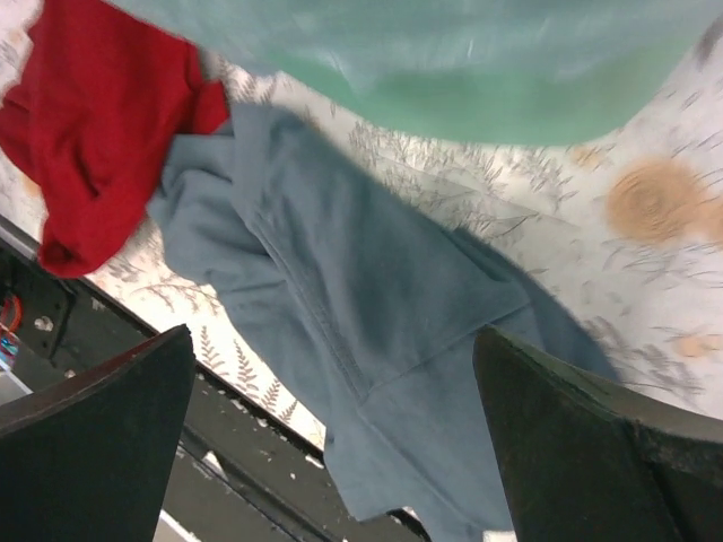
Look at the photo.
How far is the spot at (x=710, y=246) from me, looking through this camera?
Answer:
Its depth is about 0.258 m.
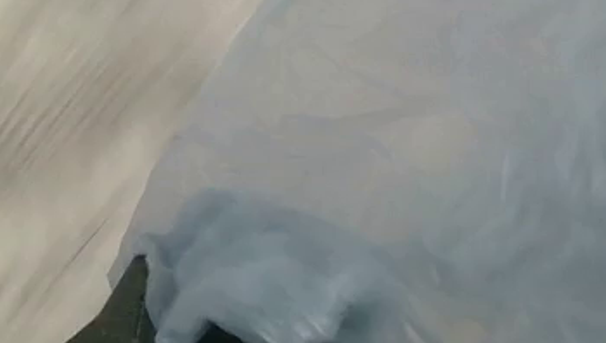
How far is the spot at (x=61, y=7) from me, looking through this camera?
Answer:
Its depth is about 0.464 m.
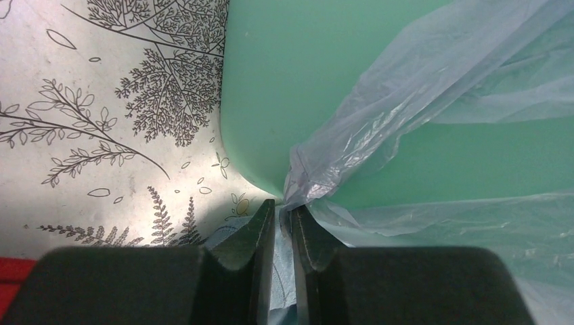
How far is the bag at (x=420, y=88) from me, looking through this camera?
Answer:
Its depth is about 0.135 m.
